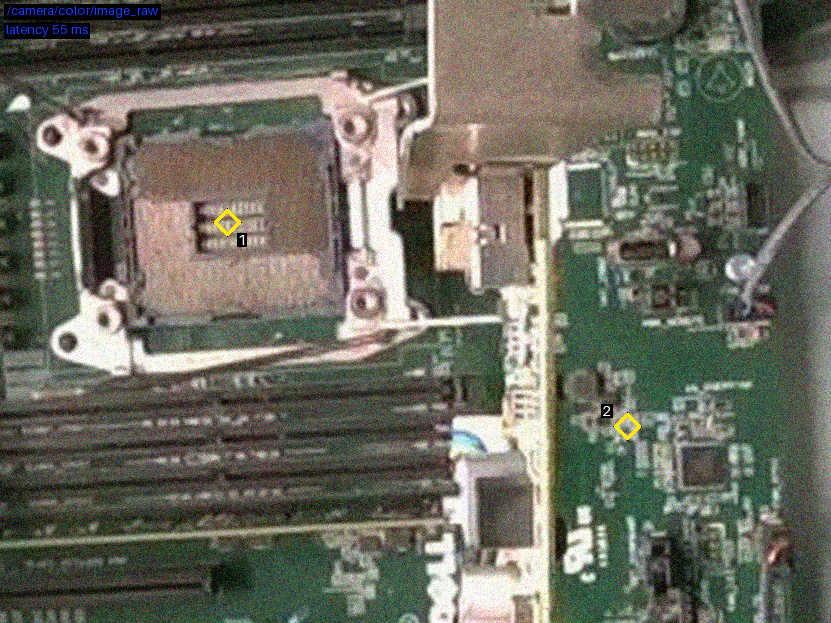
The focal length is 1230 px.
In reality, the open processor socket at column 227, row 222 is 87 mm wide.
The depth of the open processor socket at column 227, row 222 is 329 mm.
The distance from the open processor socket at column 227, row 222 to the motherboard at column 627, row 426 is 121 mm.
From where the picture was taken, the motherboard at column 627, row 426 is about 328 mm away.
